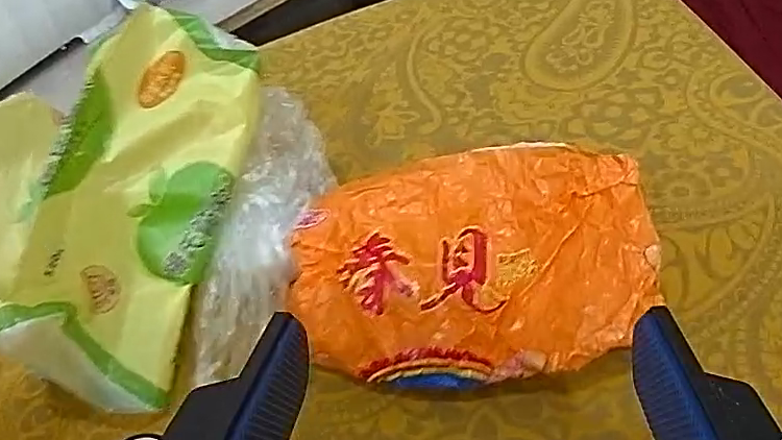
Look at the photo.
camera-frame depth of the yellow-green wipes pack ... 21 centimeters
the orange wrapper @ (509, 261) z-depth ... 22 centimeters
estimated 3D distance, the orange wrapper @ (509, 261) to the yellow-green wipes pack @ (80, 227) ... 16 centimeters
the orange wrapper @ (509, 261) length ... 13 centimeters
